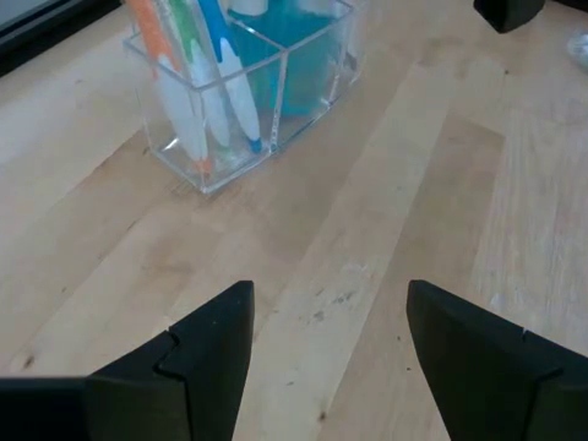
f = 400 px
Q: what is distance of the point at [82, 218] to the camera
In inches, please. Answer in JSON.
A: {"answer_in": 9.0}
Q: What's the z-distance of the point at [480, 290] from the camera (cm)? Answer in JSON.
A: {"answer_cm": 23.3}
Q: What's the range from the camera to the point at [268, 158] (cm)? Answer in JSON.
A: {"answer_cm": 27.2}
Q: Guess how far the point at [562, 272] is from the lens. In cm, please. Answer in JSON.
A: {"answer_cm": 24.7}
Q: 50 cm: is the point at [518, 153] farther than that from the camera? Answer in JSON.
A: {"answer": false}
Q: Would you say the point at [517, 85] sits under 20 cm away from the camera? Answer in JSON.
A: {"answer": false}
